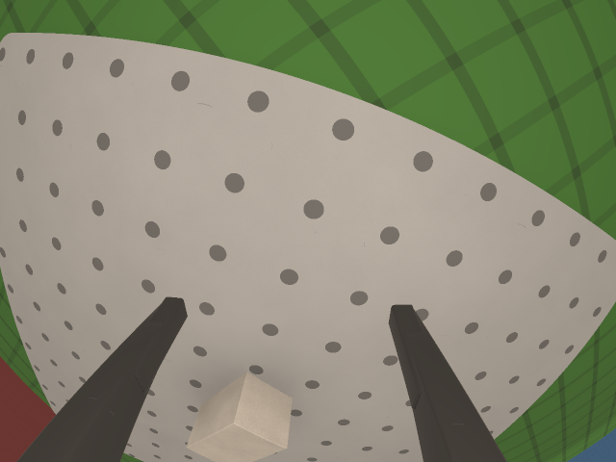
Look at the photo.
### Work out how far the block at (x=242, y=422) is from the camera's viewpoint.
138 millimetres

### How far do you reckon the block at (x=242, y=422) is from pixel (x=440, y=86)?
180 millimetres

### For this photo, is pixel (x=272, y=409) or pixel (x=440, y=86) closer to the camera?
pixel (x=440, y=86)

### Of pixel (x=77, y=39) and pixel (x=447, y=349), which has the smaller depth?
pixel (x=77, y=39)

### What's the depth to pixel (x=609, y=400)?
195 millimetres

### Who's closer to the camera, pixel (x=203, y=275) or pixel (x=513, y=52)?
pixel (x=513, y=52)

